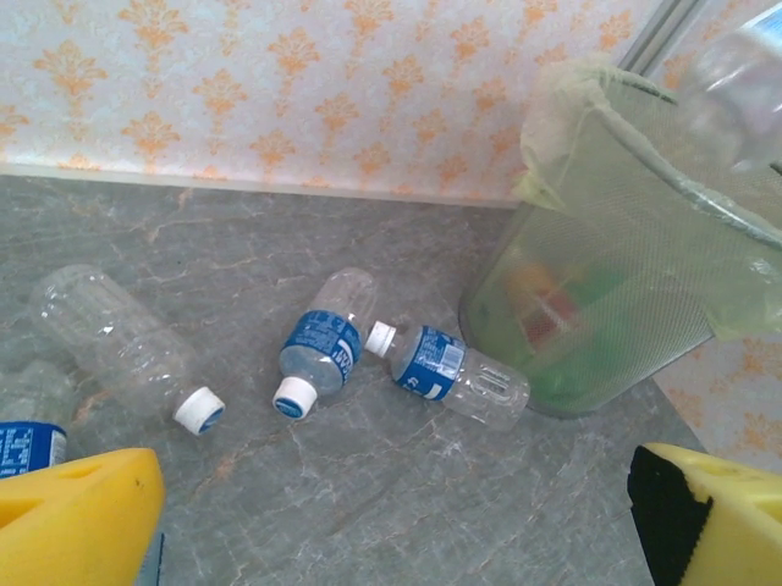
In this wrist-cam shot, is the bare bottle at (116, 336) right of the fingers? Answer yes or no.
no

In the direction the gripper is pointing, how far off is the bare bottle at (116, 336)? Reply in plain English.
Close to 227 mm.

